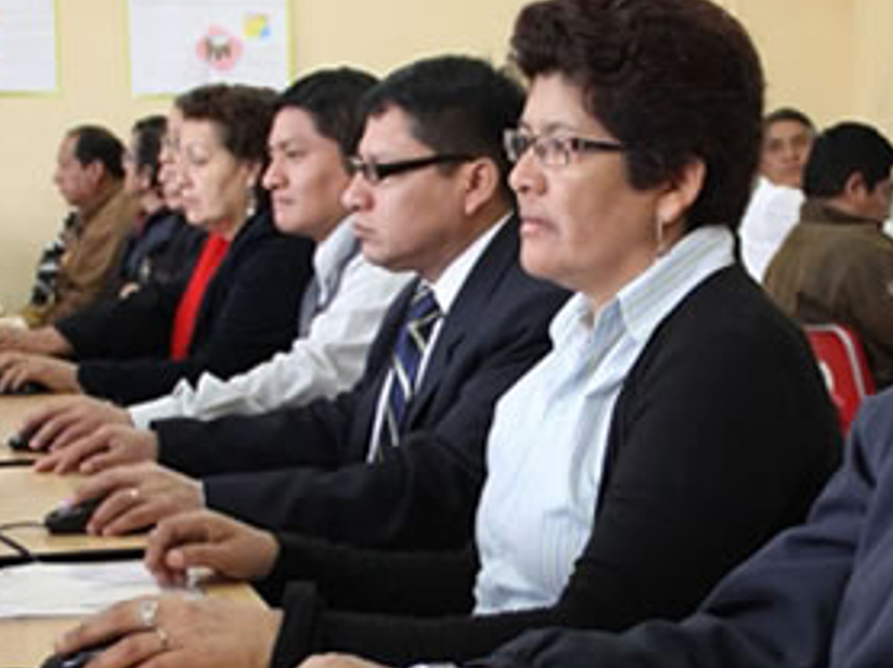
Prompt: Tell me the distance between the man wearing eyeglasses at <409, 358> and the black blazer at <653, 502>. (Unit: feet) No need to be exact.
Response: Approximately 4 ft.

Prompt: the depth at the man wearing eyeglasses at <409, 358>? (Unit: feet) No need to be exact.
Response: Approximately 11 ft.

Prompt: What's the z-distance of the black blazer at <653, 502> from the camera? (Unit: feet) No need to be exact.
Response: Approximately 8 ft.

